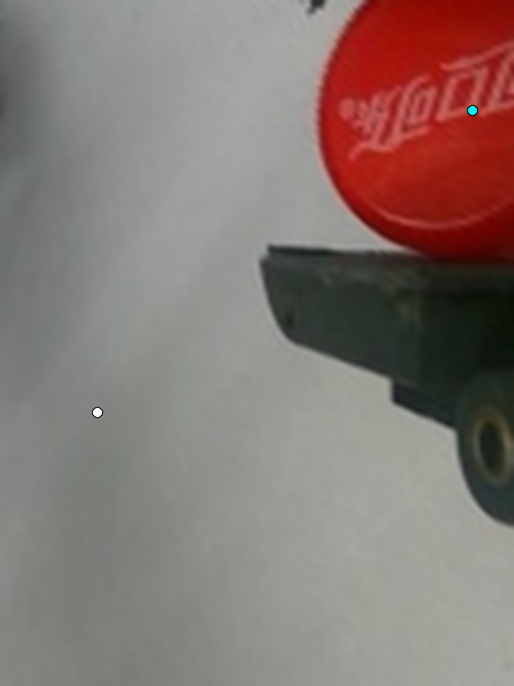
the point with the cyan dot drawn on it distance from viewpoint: 8 cm
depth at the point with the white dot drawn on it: 24 cm
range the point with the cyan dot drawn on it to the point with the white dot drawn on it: 17 cm
